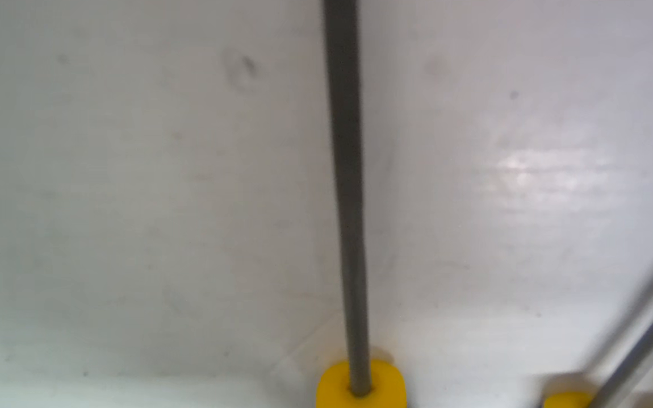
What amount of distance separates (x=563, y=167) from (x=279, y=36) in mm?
39

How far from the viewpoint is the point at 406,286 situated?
63mm

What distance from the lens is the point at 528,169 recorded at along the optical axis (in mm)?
49

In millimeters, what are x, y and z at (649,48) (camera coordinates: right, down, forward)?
(37, -17, 40)

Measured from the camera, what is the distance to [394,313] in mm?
67

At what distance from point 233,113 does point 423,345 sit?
52 millimetres

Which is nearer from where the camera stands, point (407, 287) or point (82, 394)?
point (407, 287)

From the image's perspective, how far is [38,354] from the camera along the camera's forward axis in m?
0.08

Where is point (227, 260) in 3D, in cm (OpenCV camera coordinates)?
(-1.5, 0.9, 6.3)

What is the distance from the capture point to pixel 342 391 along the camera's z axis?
0.07m

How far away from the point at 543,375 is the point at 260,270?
0.205 ft

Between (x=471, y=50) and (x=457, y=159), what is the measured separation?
1.3 centimetres

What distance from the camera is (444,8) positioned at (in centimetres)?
4.0

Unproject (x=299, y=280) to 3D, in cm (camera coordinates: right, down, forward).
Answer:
(-0.4, 1.2, 6.4)

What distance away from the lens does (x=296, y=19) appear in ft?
0.14

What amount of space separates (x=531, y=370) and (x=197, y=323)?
6.7 cm

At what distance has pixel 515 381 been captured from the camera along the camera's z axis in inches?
2.98

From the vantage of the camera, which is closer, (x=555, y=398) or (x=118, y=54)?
(x=118, y=54)

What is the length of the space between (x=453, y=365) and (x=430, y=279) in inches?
0.96

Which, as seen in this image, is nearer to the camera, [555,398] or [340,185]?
[340,185]

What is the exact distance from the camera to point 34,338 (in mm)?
77
